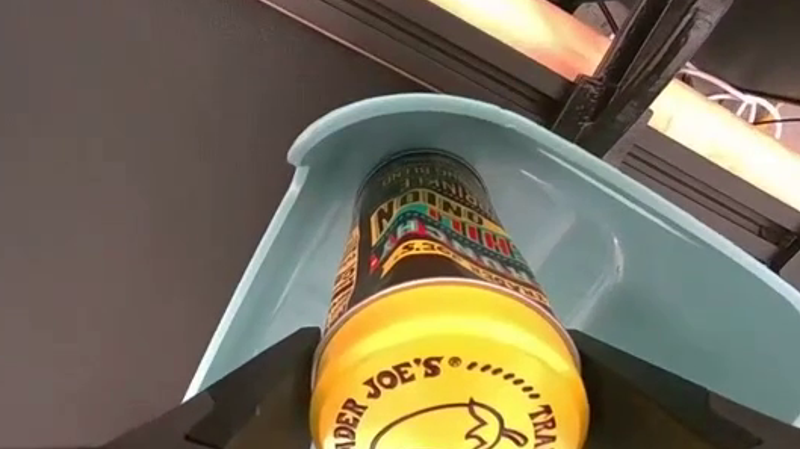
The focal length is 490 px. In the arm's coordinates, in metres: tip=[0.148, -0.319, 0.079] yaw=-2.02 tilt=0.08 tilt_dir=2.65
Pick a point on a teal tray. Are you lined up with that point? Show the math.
Teal tray: pixel (652, 284)
Where the gripper would land: (440, 349)
Offset right in the image ≈ 0.079 m
Offset up in the image ≈ -0.014 m (measured in the arm's xy plane; from this camera angle, the point appears above the landing spot)
Image right, in the arm's axes = (cos(yaw), sin(yaw)) = (cos(-2.02), sin(-2.02)) = (-0.434, -0.901)
Image up, in the arm's axes = (-sin(yaw), cos(yaw)) = (0.901, -0.434)
Move = offset right * image right + offset up * image up = 0.079 * (-0.434, -0.901) + (-0.014) * (0.901, -0.434) = (-0.047, -0.065) m
Target = tip + move = (0.148, -0.319) + (-0.047, -0.065) = (0.101, -0.384) m
Distance to move = sqrt((-0.047)^2 + (-0.065)^2) = 0.080 m
Lined up (within 0.02 m)? 0.080 >= 0.02, so no
